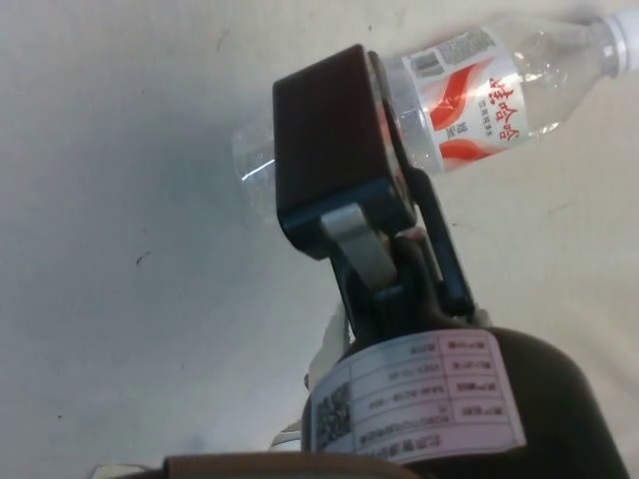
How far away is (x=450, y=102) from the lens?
306mm

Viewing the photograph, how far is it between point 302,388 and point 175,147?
256mm

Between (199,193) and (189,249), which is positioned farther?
(189,249)

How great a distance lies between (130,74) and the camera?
34.3 cm

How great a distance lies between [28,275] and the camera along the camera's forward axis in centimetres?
43.2

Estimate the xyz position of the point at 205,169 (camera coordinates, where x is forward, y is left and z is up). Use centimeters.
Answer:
(38.8, 7.4, 5.2)

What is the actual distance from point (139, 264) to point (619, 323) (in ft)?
1.327

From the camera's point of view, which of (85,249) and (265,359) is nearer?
(85,249)

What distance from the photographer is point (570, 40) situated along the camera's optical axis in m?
0.309

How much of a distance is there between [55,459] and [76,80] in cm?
40.0

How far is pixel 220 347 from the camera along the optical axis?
503 millimetres

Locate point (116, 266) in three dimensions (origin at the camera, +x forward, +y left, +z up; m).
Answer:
(0.435, 0.145, -0.012)

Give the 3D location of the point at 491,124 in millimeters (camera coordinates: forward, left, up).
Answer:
(313, -88, 65)

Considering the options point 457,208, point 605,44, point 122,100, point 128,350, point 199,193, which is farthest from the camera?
point 128,350

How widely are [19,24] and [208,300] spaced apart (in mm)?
226

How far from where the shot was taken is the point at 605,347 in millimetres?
552

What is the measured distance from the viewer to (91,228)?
41.0cm

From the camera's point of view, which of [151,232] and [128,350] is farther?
[128,350]

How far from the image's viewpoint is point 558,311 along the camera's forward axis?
1.683 ft

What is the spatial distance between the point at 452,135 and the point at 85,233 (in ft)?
0.825

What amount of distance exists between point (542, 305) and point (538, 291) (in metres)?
0.018

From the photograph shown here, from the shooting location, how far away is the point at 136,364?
0.507 metres

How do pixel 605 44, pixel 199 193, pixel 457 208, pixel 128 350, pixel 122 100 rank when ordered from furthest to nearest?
1. pixel 128 350
2. pixel 457 208
3. pixel 199 193
4. pixel 122 100
5. pixel 605 44
